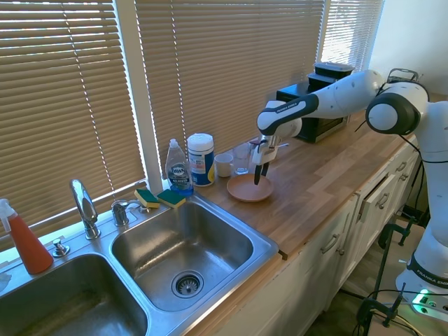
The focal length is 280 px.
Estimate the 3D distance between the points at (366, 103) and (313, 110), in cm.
14.5
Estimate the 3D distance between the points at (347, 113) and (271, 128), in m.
0.246
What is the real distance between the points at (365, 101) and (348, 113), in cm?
6.4
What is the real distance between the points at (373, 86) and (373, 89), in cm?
0.9
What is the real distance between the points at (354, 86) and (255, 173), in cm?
51.2
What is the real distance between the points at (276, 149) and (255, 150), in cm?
17.5
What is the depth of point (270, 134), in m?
1.001
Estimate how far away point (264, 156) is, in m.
1.127
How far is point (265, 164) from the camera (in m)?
1.227
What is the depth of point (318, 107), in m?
0.857
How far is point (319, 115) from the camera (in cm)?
87.7
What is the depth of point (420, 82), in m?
0.754
